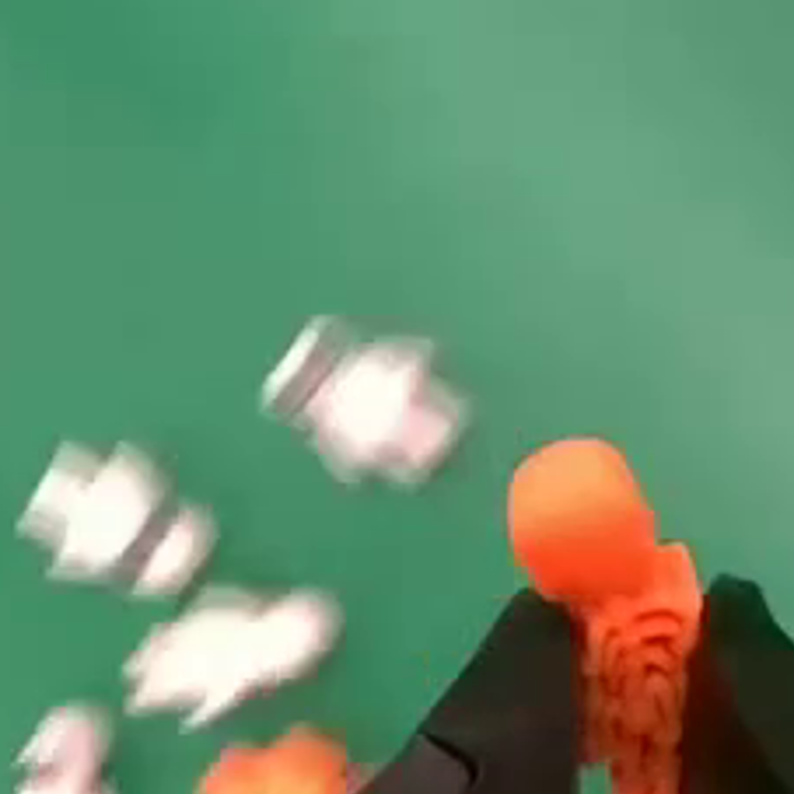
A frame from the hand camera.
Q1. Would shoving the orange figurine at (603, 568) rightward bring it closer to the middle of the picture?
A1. No.

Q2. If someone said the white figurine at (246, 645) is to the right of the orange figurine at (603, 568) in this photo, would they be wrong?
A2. Yes.

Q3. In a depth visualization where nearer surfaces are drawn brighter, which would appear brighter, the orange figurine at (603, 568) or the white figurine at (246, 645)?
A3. The orange figurine.

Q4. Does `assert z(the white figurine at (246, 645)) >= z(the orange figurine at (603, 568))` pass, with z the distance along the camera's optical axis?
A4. Yes.

